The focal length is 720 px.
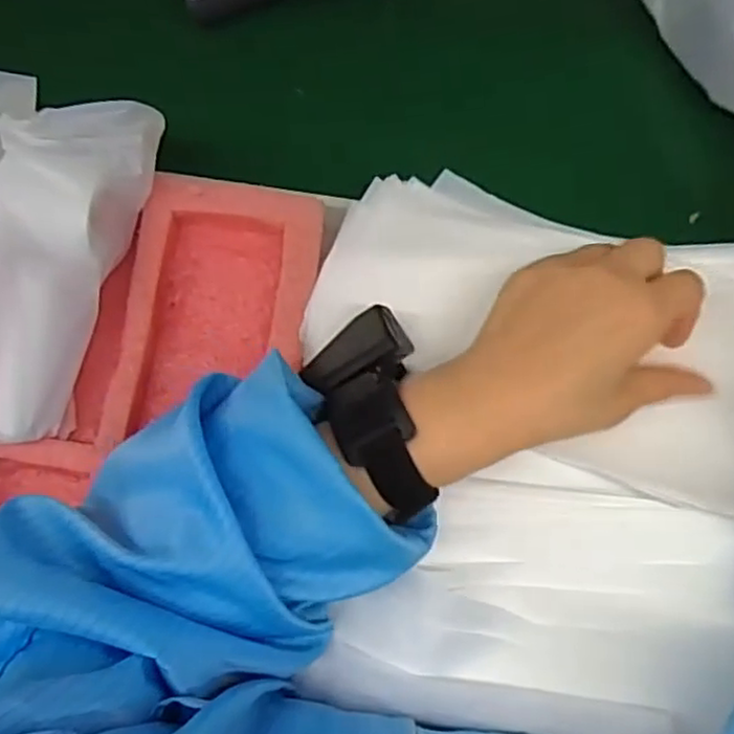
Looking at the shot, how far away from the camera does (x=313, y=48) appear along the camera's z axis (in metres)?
0.454

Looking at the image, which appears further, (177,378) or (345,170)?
(345,170)

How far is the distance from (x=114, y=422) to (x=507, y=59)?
34.8cm

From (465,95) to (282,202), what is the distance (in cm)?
16.9

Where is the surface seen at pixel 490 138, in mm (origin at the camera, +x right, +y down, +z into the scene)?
(82, -154, 501)

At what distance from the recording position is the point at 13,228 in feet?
1.186

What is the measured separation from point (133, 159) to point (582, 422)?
0.258m

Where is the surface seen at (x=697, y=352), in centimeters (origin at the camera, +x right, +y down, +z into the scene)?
(17.2, -0.7, 39.2)

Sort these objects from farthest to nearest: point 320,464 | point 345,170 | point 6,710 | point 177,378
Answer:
point 345,170 → point 177,378 → point 320,464 → point 6,710

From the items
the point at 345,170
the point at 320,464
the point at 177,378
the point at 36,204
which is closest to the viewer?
the point at 320,464

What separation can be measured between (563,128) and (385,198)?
0.162 m

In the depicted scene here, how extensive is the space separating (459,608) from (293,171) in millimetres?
275

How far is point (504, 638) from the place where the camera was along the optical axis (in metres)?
0.359

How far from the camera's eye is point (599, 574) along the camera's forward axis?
1.236 feet

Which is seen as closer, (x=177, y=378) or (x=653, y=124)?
(x=177, y=378)

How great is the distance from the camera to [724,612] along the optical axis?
365 millimetres

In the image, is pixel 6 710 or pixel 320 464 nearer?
pixel 6 710

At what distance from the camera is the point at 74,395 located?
397 millimetres

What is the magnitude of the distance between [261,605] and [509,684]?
0.138 meters

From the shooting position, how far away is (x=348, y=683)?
1.187ft

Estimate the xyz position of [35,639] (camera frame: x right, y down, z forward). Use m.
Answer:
(-0.134, 0.110, 0.280)

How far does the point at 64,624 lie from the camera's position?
0.875 ft

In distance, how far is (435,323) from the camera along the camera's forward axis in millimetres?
382
